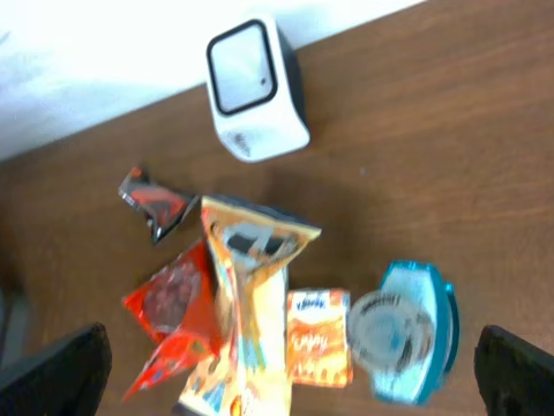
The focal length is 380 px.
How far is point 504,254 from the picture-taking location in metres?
0.285

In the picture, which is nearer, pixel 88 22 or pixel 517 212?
pixel 517 212

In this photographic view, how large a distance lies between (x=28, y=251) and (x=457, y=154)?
0.642m

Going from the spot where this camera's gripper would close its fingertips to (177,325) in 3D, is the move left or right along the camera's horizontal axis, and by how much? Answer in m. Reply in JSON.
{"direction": "left", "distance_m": 0.101}

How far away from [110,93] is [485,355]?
0.589 metres

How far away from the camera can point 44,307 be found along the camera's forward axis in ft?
1.802

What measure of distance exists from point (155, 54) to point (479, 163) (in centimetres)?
40.0

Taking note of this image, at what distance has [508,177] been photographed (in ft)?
0.982

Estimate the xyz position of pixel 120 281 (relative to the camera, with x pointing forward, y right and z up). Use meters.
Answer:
(0.489, -0.201, -0.094)

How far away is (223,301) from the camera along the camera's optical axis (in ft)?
1.220

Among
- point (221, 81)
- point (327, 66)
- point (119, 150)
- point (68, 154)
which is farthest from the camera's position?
point (68, 154)

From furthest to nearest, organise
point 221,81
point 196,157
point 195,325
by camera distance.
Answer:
1. point 196,157
2. point 221,81
3. point 195,325

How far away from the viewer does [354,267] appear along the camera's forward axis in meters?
0.341

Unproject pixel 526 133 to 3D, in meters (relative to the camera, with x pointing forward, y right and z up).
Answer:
(0.302, 0.209, 0.062)

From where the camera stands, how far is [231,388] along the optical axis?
1.054ft

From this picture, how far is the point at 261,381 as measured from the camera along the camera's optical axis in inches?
12.38

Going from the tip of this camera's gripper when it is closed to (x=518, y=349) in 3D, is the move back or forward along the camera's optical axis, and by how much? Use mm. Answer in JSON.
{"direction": "back", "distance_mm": 18}

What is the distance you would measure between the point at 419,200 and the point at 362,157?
73 millimetres

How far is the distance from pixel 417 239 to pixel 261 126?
0.604 feet

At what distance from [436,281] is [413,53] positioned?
0.277m

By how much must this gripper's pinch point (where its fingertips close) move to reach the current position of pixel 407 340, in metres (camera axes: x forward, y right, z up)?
(0.048, 0.048, -0.017)

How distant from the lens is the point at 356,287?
0.335 m

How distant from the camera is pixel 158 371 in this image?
0.347m

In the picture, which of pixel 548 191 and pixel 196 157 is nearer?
pixel 548 191

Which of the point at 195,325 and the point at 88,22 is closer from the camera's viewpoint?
the point at 195,325

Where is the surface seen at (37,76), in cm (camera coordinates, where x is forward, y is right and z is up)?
(52.8, -33.2, 18.2)

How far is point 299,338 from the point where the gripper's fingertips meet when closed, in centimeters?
23.4
